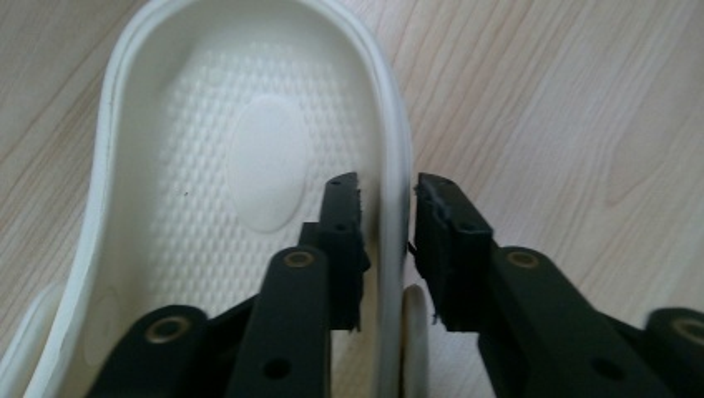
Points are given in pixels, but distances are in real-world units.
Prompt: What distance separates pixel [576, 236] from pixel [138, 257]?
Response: The distance from pixel [576, 236] to pixel [138, 257] is 17.1 centimeters.

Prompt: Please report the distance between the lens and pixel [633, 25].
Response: The picture puts pixel [633, 25] at a depth of 15.4 centimeters.

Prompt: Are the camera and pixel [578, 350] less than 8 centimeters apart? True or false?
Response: True.

